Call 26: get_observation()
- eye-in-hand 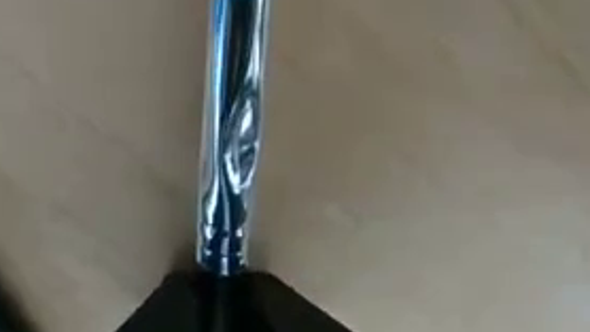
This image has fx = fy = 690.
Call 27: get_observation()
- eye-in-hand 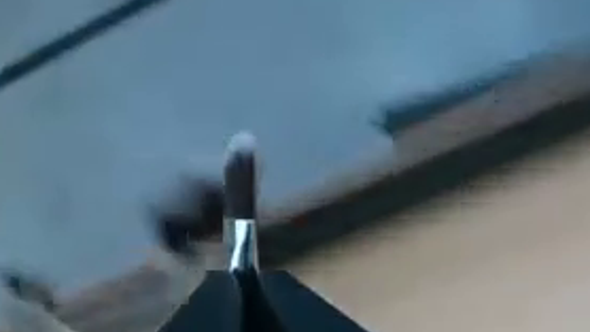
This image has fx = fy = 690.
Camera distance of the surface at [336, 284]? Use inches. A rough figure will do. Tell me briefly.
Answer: Approximately 12 in.
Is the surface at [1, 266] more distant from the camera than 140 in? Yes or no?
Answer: No.
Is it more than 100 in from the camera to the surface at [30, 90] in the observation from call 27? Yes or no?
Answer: No.
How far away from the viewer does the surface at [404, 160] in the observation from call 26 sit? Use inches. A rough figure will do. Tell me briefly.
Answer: Maybe 3 in.
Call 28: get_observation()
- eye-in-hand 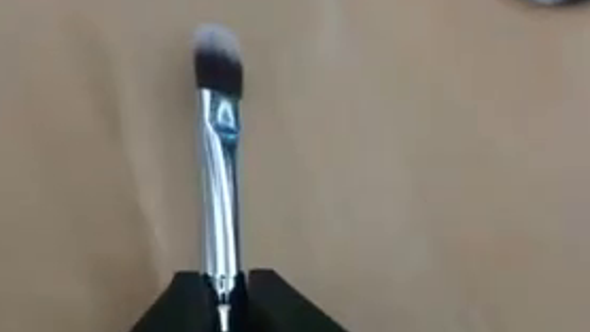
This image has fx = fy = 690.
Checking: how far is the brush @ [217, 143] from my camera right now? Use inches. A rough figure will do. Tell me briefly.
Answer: The camera is 5 in from the brush @ [217, 143].
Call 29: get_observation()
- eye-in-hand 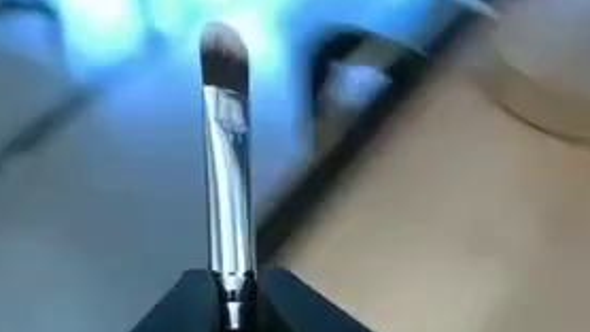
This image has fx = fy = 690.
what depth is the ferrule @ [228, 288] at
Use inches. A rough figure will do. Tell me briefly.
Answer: Roughly 4 in from the viewpoint.
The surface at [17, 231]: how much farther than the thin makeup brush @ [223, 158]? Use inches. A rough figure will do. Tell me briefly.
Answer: Around 59 in deeper.
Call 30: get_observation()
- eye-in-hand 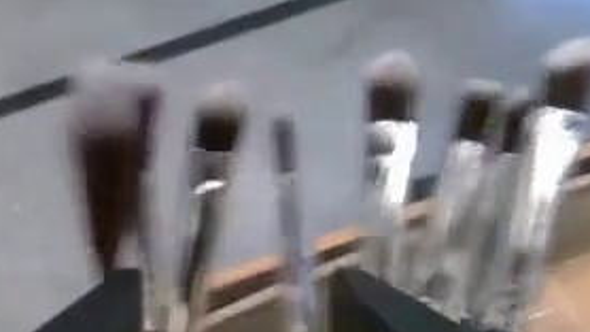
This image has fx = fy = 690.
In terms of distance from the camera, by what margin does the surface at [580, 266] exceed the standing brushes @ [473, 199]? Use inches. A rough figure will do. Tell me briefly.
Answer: My estimate is 4 in.
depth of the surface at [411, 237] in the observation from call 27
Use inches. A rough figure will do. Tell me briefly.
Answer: Approximately 12 in.
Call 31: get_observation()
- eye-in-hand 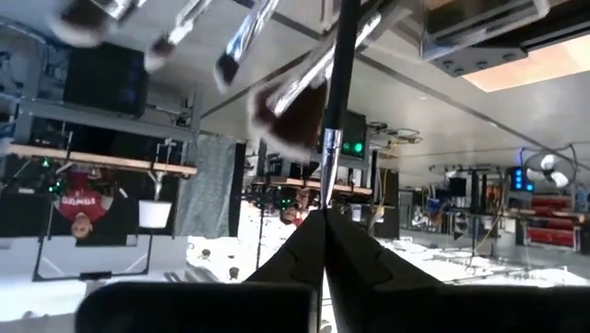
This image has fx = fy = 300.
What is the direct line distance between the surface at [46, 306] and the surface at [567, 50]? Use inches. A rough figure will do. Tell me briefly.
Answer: Around 138 in.
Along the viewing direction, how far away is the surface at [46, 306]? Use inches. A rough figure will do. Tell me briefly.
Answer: I'd say 99 in.
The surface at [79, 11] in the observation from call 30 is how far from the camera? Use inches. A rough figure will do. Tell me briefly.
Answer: 73 in or so.
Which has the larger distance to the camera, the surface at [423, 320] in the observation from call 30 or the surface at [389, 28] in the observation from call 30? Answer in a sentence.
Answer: The surface at [389, 28] in the observation from call 30, it's more distant.
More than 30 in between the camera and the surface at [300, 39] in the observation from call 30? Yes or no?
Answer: Yes.
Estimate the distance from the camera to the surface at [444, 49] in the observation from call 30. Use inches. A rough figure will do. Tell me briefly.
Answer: That's 66 in.
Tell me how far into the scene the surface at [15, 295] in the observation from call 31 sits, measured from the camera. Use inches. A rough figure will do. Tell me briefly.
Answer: Roughly 95 in.
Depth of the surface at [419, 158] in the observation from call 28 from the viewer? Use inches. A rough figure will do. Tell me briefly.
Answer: Close to 5 in.
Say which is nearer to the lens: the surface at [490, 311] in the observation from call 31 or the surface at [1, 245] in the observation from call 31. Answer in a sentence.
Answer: The surface at [490, 311] in the observation from call 31 is closest.
